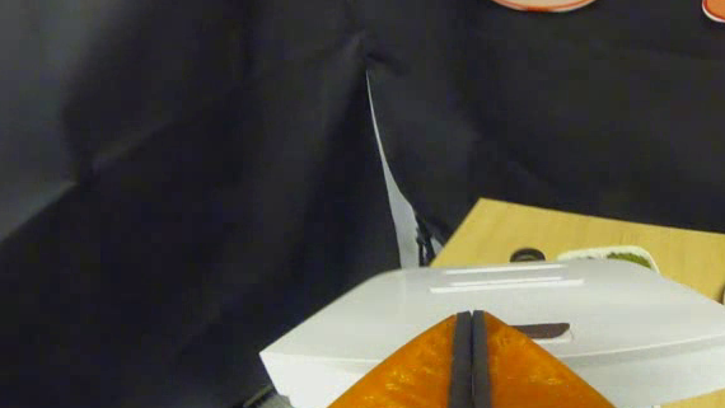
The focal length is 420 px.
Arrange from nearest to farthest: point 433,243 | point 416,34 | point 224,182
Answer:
point 224,182 < point 416,34 < point 433,243

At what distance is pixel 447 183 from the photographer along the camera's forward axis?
3.495 feet

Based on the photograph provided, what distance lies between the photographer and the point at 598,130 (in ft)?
2.107

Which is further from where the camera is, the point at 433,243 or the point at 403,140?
the point at 433,243

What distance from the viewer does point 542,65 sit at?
0.646 m

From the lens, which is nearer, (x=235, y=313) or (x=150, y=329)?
(x=150, y=329)

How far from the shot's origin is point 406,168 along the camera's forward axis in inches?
44.43

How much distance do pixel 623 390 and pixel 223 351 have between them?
853 mm

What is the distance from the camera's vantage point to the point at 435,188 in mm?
1113

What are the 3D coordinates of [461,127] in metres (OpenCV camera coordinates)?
(0.227, -0.202, 0.912)

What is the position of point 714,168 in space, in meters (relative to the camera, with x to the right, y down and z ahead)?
(0.597, -0.052, 0.505)

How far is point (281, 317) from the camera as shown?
94.6 centimetres

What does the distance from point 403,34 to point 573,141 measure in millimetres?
471

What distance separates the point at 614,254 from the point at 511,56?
457 millimetres

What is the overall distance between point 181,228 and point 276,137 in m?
0.289

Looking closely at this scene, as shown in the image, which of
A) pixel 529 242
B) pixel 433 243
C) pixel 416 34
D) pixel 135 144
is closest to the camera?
pixel 135 144

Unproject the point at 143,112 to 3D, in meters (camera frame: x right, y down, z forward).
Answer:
(-0.362, -0.147, 0.572)

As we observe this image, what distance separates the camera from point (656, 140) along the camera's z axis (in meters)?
0.564

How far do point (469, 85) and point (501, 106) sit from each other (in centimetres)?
9.0

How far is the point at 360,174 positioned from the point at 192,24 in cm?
61.9

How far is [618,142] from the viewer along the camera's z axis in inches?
24.56

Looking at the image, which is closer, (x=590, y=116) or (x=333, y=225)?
(x=590, y=116)

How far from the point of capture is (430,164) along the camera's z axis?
106.4cm
